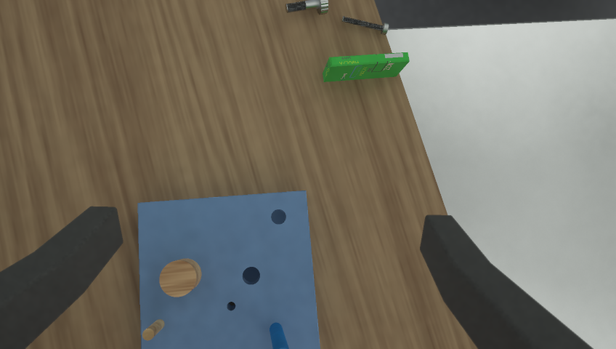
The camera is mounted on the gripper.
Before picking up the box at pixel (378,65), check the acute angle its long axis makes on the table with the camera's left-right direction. About 8 degrees.
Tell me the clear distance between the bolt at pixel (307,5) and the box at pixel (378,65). About 3.9 centimeters.
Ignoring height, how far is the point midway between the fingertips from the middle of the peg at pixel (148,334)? About 7.2 centimeters.
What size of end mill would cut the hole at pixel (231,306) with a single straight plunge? About 0.5 centimeters.
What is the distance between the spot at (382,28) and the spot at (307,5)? About 5.3 centimeters.
